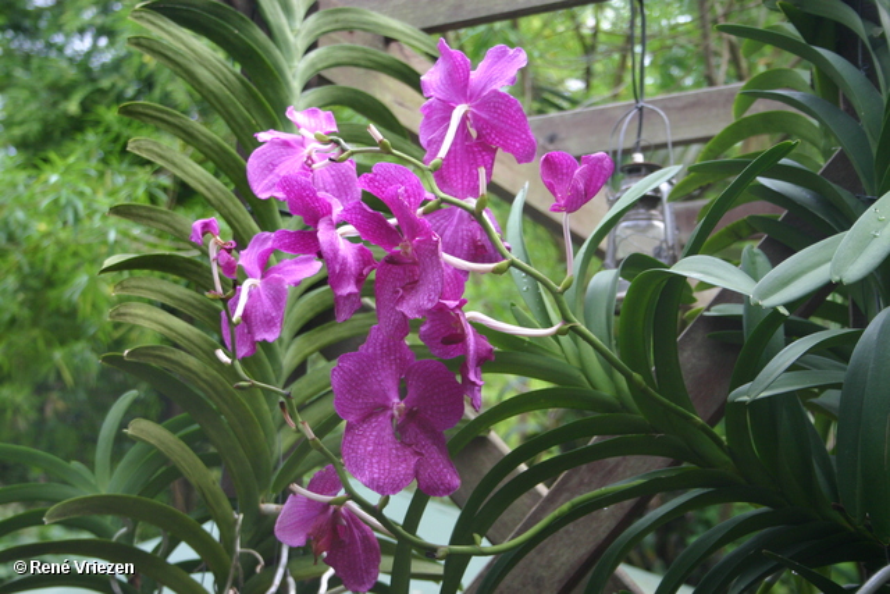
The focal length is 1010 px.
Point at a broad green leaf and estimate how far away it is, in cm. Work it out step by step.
Pixel: (150, 518)
Opposite edges: (54, 505), (230, 558)
Apparent size = sqrt((230 - 54)^2 + (558 - 505)^2) = 184 px
Actual size: about 13.5 cm
Depth = focal length * actual size / apparent size = 1010 * 13.5 / 184 = 74.1 cm
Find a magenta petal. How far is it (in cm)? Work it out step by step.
Pixel: (344, 269)
Opposite edges: (330, 219), (353, 312)
Apparent size = sqrt((353 - 330)^2 + (312 - 219)^2) = 96 px
Actual size: about 5.0 cm
Depth = focal length * actual size / apparent size = 1010 * 5.0 / 96 = 52.6 cm
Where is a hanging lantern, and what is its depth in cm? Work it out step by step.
Pixel: (643, 219)
Opposite edges: (641, 153), (643, 252)
Apparent size = sqrt((643 - 641)^2 + (252 - 153)^2) = 99 px
Actual size: about 12.6 cm
Depth = focal length * actual size / apparent size = 1010 * 12.6 / 99 = 128.5 cm
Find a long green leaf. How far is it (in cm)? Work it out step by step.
Pixel: (360, 24)
Opposite edges: (303, 24), (431, 39)
Apparent size = sqrt((431 - 303)^2 + (39 - 24)^2) = 129 px
Actual size: about 12.7 cm
Depth = focal length * actual size / apparent size = 1010 * 12.7 / 129 = 99.4 cm
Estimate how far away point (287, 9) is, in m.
0.992
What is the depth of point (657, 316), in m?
0.637
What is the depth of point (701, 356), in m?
0.757
